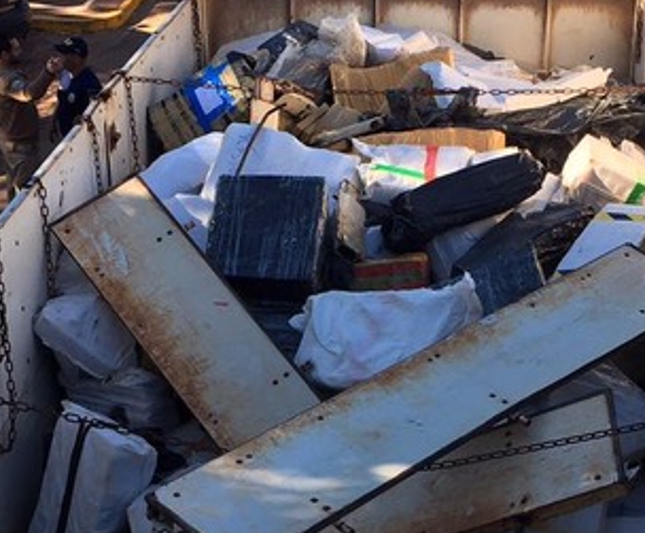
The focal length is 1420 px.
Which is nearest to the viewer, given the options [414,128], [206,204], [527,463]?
[527,463]

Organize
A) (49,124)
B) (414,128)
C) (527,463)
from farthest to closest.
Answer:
(49,124) → (414,128) → (527,463)

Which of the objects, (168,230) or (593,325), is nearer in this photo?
(593,325)

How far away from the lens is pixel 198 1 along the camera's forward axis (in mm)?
11401

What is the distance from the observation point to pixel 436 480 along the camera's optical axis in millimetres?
4983

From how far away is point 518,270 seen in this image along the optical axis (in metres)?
6.43

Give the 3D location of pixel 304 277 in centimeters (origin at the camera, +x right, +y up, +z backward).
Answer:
(-8, -5, -674)

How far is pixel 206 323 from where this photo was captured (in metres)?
6.28

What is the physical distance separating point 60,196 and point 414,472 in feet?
9.73

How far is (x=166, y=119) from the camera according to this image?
30.7 feet

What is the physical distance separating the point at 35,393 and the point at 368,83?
435 centimetres

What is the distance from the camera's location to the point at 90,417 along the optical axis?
586 cm

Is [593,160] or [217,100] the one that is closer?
[593,160]

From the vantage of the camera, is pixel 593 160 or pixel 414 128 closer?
pixel 593 160

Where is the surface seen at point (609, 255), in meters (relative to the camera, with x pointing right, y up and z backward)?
(1.20, 0.04, -5.90)

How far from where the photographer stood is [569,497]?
185 inches

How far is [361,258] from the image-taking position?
294 inches

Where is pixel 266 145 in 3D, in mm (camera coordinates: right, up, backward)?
(-319, 690, -8151)

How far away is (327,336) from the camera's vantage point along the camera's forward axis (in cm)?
612

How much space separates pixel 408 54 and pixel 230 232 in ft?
12.9

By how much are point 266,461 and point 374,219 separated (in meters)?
3.42

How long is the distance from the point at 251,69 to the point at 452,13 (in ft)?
6.42

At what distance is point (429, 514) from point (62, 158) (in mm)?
3005
